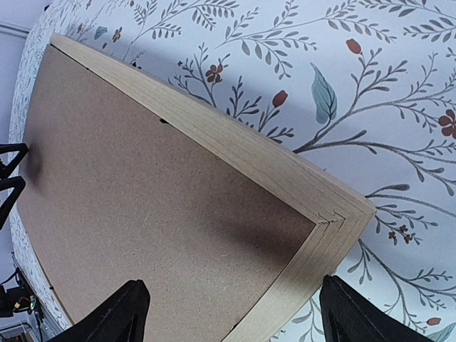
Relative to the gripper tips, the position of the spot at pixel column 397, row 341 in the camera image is lower.
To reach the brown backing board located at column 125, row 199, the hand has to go left.
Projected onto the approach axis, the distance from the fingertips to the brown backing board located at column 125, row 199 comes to 0.072 meters.
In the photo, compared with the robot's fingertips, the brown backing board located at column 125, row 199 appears higher.
